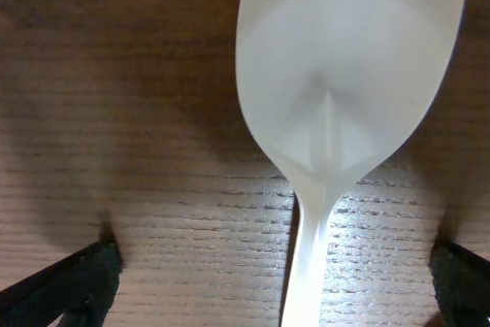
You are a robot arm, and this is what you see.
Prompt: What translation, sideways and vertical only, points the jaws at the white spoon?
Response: 1.5 cm to the right and 6.5 cm up, roughly.

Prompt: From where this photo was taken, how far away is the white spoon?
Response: Roughly 6.1 cm.

